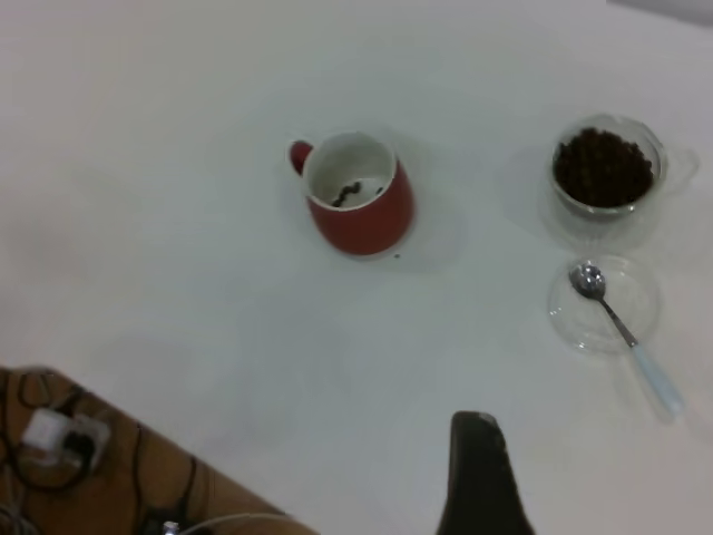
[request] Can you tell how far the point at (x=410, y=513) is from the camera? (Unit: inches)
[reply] Approx. 20.9in
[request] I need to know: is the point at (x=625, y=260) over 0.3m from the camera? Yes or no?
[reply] Yes
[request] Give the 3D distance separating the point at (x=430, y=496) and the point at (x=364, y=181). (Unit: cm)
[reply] Approx. 26.5cm
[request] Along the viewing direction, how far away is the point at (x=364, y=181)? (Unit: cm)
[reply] Approx. 58.7cm
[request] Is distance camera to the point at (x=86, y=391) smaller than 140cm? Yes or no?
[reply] Yes
